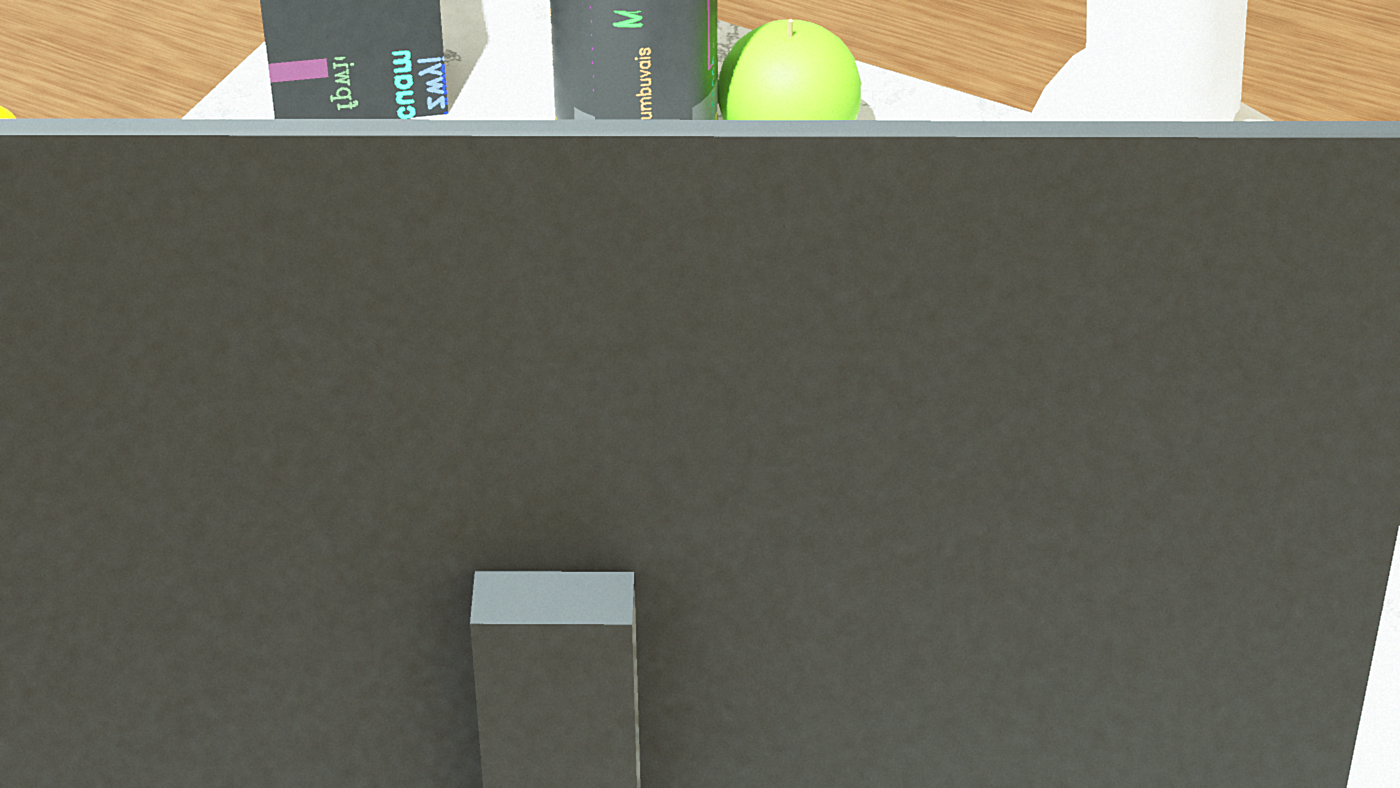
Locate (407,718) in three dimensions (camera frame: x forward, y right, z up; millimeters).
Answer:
(1128, -106, -118)

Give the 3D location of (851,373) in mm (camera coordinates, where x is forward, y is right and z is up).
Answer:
(1014, 49, 7)

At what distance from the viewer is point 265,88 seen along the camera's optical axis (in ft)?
5.764

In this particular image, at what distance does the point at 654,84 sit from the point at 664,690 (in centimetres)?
56.6

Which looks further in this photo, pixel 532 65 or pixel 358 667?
pixel 532 65

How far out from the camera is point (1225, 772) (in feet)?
3.747

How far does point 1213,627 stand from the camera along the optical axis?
109.1cm

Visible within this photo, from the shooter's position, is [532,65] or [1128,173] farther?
[532,65]

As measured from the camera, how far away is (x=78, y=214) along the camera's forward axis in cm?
97.3

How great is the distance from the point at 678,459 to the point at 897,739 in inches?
6.28

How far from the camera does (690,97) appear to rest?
5.357ft

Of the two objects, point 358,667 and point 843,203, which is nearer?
point 843,203

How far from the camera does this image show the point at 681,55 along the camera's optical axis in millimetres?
1611

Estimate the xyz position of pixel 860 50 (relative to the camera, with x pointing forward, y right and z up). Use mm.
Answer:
(3141, 162, 347)

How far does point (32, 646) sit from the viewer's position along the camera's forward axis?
43.50 inches

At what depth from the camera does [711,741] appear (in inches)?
44.65

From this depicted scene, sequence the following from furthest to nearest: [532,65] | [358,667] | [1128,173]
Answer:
1. [532,65]
2. [358,667]
3. [1128,173]

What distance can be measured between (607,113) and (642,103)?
0.79 inches

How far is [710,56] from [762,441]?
24.79 inches

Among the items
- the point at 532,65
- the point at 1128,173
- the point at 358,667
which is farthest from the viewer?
the point at 532,65

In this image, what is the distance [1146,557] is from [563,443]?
205 millimetres

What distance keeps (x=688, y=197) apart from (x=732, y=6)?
2260mm

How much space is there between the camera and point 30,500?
1057 millimetres
